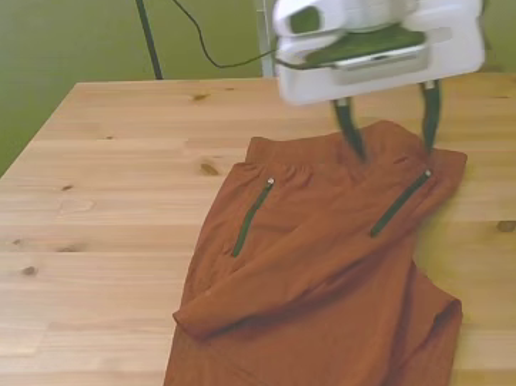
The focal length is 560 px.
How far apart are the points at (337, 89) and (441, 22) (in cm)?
11.7
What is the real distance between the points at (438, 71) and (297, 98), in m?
0.140
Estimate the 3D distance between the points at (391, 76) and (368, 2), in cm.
9.0
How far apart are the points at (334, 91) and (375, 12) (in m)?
0.100
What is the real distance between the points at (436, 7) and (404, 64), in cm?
6.2
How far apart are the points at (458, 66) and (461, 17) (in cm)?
4.9
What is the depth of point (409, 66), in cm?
54.1
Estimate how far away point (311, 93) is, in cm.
55.6
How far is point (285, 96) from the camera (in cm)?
55.7
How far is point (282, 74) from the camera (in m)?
0.544
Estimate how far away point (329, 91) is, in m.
0.555
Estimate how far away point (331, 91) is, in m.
0.556
